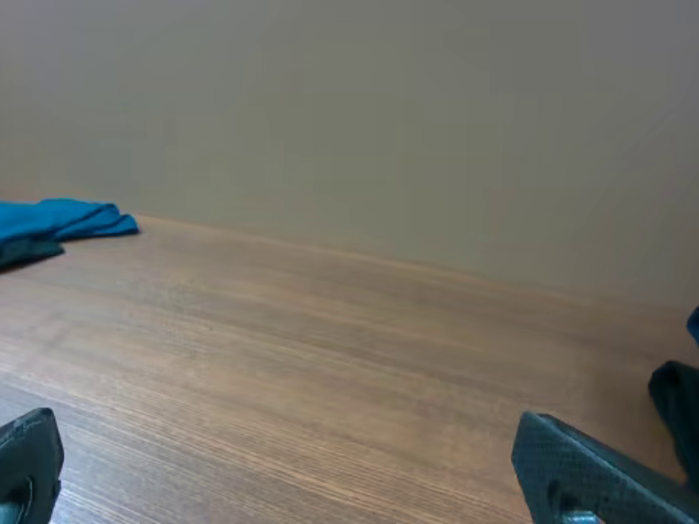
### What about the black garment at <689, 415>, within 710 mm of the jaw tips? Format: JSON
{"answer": true}

